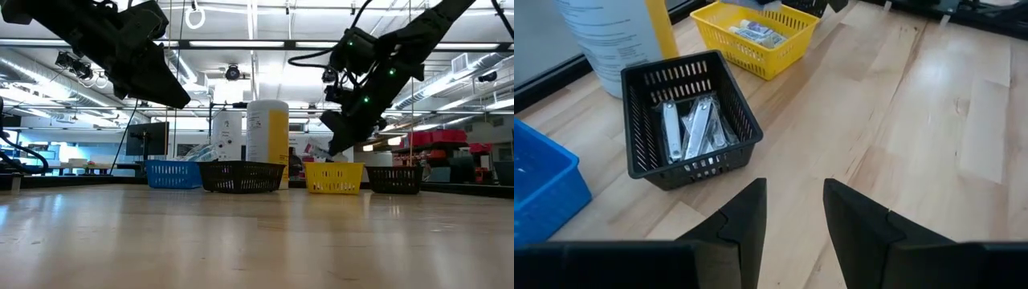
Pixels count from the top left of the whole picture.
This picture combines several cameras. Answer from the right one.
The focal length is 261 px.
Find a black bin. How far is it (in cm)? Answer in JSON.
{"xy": [643, 89], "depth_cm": 30.2}
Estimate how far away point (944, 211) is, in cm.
24.5
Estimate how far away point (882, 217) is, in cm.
7.0
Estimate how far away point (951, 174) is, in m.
0.272
